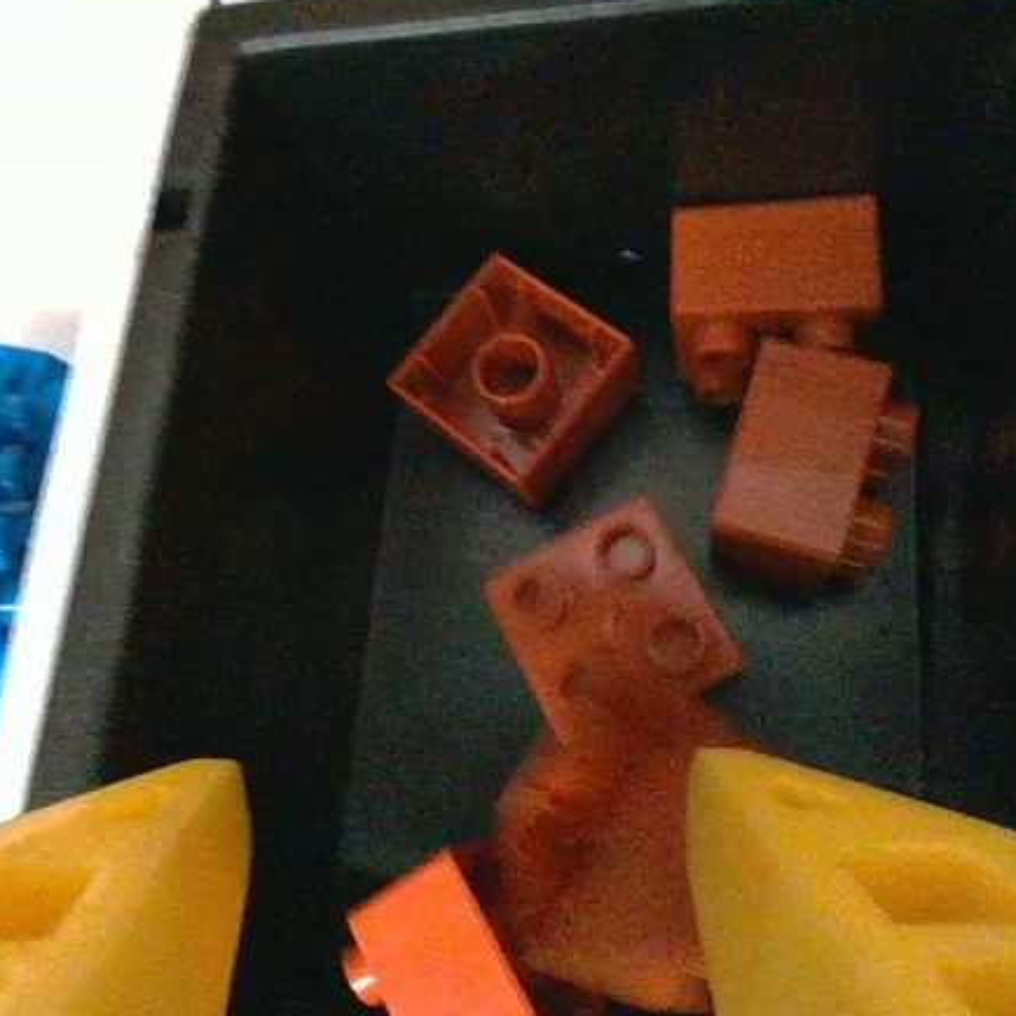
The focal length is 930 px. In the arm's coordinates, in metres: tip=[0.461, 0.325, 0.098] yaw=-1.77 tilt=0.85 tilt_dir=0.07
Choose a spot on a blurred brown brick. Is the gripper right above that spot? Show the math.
Blurred brown brick: at (595, 832)
Going straight down, the gripper lands at: (554, 801)
Offset right in the picture ≈ 0.005 m
Offset up in the picture ≈ -0.005 m
Picture right, in the arm's axes = (cos(yaw), sin(yaw)) = (cos(-1.77), sin(-1.77)) = (-0.198, -0.980)
Picture up, in the arm's axes = (-sin(yaw), cos(yaw)) = (0.980, -0.198)
Move = offset right · picture right + offset up · picture up = 0.005 · (-0.198, -0.980) + (-0.005) · (0.980, -0.198) = (-0.006, -0.004) m
Target = tip + move = (0.461, 0.325) + (-0.006, -0.004) = (0.455, 0.321) m
Length of the move = √((-0.006)² + (-0.004)²) = 0.007 m
Lined up (within 0.02 m)? 0.007 < 0.02, so yes
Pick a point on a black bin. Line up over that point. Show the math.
Black bin: at (630, 22)
Going straight down, the gripper lands at: (554, 801)
Offset right in the picture ≈ 0.026 m
Offset up in the picture ≈ 0.091 m
Picture right, in the arm's axes = (cos(yaw), sin(yaw)) = (cos(-1.77), sin(-1.77)) = (-0.198, -0.980)
Picture up, in the arm's axes = (-sin(yaw), cos(yaw)) = (0.980, -0.198)
Move = offset right · picture right + offset up · picture up = 0.026 · (-0.198, -0.980) + 0.091 · (0.980, -0.198) = (0.084, -0.043) m
Target = tip + move = (0.461, 0.325) + (0.084, -0.043) = (0.545, 0.282) m
Length of the move = √(0.084² + (-0.043)²) = 0.094 m
Lined up before moving (within 0.02 m)? 0.094 ≥ 0.02, so no
